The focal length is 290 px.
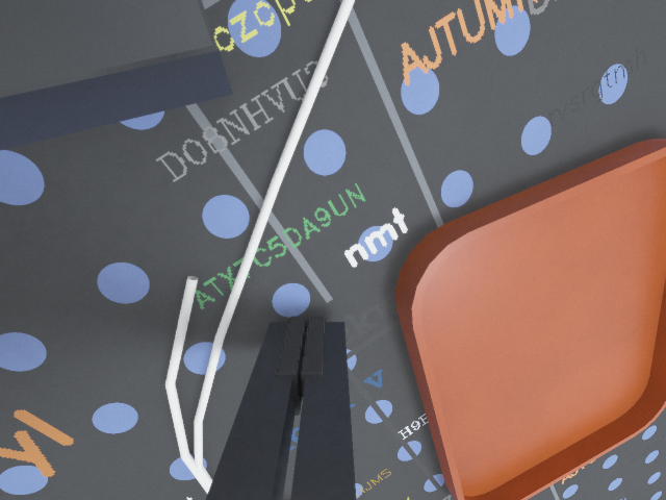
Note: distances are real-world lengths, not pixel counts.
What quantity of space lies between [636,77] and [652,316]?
0.128 metres

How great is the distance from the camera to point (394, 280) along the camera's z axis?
0.368 ft

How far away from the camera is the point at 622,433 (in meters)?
0.179

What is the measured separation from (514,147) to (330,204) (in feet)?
0.237

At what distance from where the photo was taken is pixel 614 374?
169mm

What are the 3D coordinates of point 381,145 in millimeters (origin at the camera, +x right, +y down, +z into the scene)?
(16, -34, 94)

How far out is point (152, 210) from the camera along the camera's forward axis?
0.272 feet

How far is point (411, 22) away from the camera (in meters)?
0.085

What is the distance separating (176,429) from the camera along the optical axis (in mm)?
104

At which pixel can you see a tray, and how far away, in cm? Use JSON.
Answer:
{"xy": [542, 325], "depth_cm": 13.8}

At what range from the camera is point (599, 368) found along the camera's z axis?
0.533 feet

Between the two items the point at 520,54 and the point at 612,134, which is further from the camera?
the point at 612,134

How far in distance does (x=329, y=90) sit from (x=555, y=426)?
216 mm

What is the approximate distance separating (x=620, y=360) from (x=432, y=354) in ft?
0.423

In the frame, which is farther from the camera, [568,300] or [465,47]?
[568,300]

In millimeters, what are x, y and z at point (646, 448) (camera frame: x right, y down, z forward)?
(236, 149, 219)

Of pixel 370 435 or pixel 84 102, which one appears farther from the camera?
pixel 370 435

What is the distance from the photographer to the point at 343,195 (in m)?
0.096
